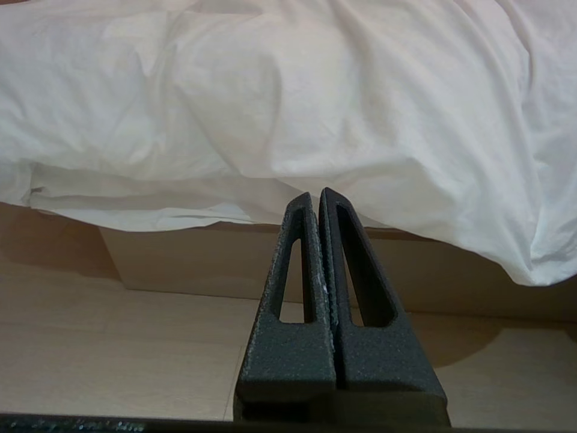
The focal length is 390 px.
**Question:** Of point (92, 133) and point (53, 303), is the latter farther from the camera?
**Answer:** yep

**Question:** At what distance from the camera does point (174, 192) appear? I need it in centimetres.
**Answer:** 65.6 centimeters

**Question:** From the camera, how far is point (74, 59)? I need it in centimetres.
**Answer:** 55.2 centimeters

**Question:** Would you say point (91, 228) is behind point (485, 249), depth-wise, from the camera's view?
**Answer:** yep

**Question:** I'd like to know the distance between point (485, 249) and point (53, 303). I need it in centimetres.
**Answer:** 97.8 centimeters

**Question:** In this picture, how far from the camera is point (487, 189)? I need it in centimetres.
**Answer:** 43.5 centimeters

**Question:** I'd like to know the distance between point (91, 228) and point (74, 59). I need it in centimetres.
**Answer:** 69.9 centimeters

